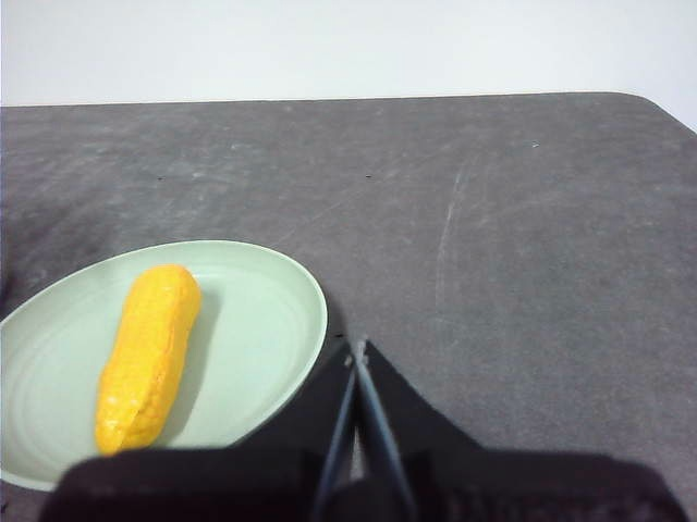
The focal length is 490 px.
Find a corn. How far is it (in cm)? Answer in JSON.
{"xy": [147, 352], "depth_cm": 25.7}
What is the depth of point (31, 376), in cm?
28.9
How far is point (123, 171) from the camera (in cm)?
55.9
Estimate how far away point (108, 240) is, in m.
0.429
